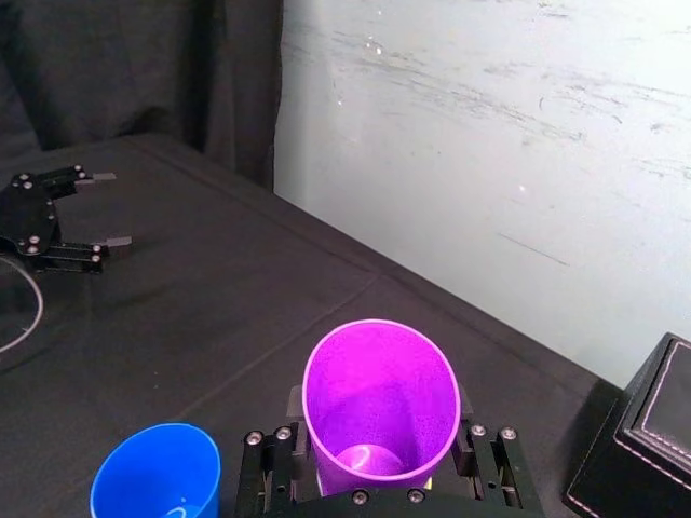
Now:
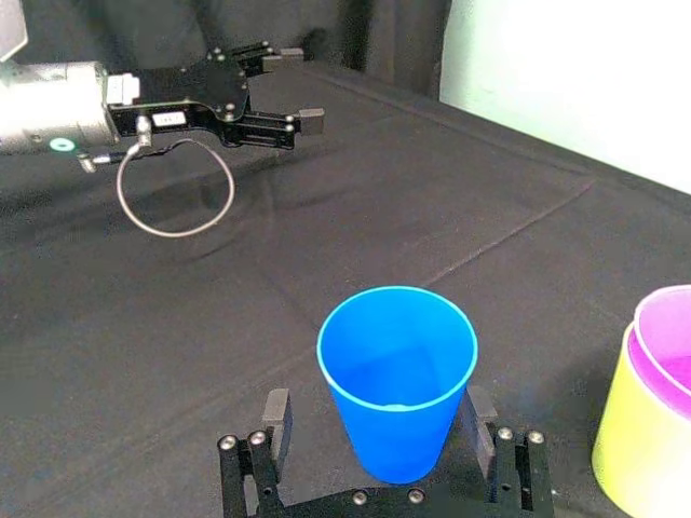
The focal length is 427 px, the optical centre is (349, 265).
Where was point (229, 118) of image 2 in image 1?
[33, 251]
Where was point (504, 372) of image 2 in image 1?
hidden
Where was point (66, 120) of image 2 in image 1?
out of view
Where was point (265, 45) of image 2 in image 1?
[77, 170]
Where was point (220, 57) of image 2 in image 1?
[27, 185]
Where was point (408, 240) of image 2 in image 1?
[217, 339]
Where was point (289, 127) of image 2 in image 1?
[96, 258]
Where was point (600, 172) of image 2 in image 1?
[382, 267]
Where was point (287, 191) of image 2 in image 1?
[109, 289]
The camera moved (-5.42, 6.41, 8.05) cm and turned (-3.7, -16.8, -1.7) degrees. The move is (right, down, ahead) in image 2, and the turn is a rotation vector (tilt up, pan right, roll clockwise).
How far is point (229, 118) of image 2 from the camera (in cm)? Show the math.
Match in image 1: (33, 251)
Lens distortion: small
Corrected for the turn = (33, 251) rotated by (3.7, 16.8, 1.7) degrees = (196, 221)
Shift in y = 221 - 118 = 103 px
Pixels from centre = 221 - 265 = -44 px
Depth = (focal length × move down - pixels from centre × move ahead) / shift = (427 × 6.41 - (-44) × 8.05) / 103 = (2737.07 - (-354.2)) / 103 = 3091.27 / 103 = 30.0 cm
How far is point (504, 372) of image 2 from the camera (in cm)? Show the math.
Match in image 1: hidden, so can't triangulate
Depth by eye ≈ 25.1 cm
